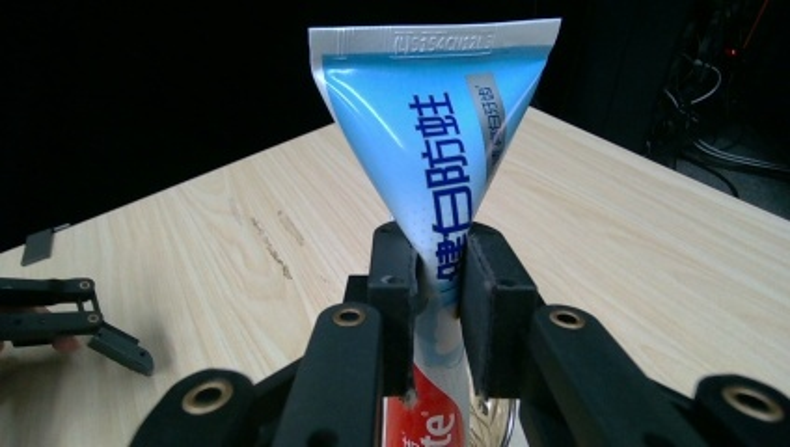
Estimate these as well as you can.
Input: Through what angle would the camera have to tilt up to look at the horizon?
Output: 42 deg
